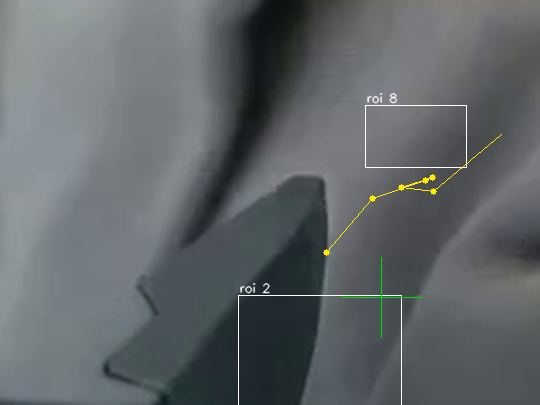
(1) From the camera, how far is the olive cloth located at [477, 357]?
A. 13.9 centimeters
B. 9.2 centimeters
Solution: B
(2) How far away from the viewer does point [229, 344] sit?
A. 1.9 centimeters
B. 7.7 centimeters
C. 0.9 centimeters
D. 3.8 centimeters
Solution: B
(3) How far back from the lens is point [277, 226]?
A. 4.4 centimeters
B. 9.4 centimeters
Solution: B
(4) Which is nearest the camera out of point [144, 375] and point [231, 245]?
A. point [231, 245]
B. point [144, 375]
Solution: B
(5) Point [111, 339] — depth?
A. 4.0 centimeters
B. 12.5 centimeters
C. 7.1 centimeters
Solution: C
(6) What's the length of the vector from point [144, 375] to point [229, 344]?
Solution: 1.3 centimeters
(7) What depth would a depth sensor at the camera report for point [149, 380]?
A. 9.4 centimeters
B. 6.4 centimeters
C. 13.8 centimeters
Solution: B
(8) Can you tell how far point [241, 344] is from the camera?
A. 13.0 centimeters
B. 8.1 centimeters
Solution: B
